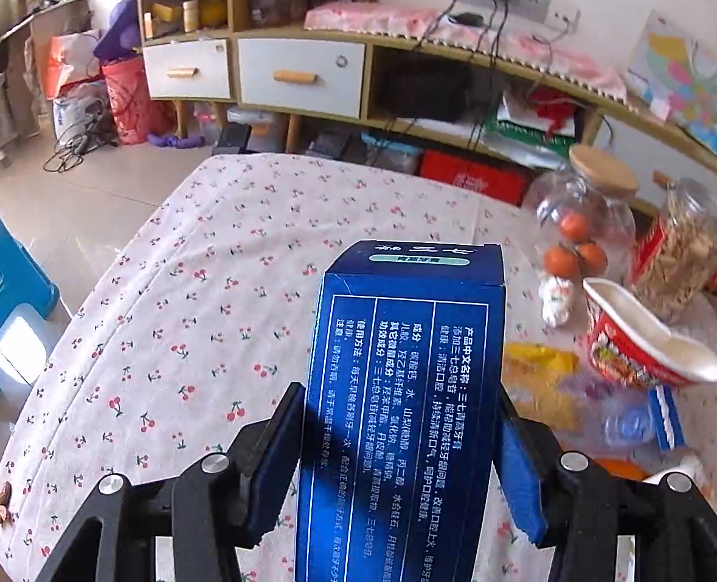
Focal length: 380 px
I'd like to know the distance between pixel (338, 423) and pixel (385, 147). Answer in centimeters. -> 95.2 cm
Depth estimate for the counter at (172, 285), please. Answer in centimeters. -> 34.0 cm
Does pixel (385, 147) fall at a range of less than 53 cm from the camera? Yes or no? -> no
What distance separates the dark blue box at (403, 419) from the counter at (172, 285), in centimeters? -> 31.5 cm
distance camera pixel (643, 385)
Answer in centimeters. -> 23.9 cm
